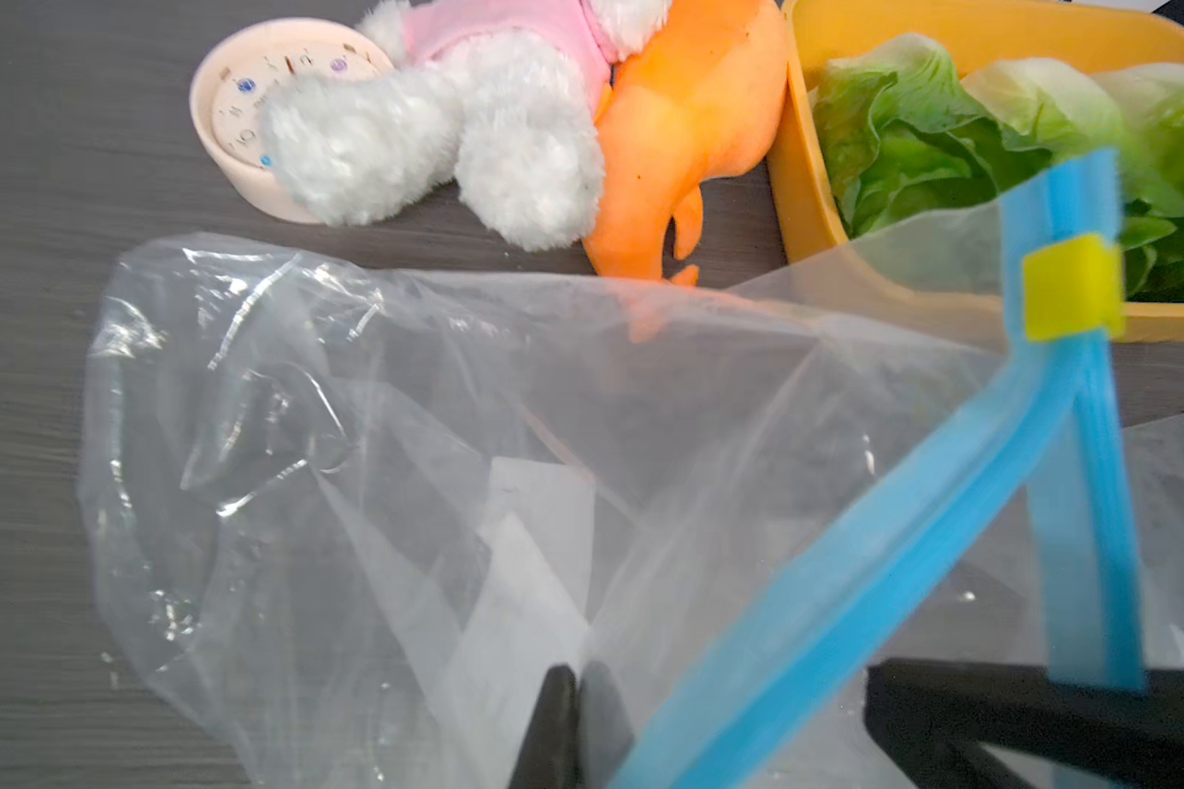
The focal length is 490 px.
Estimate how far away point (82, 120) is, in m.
0.321
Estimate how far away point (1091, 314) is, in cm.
8.9
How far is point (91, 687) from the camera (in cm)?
22.9
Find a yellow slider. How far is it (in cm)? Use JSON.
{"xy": [1071, 285], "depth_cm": 9.1}
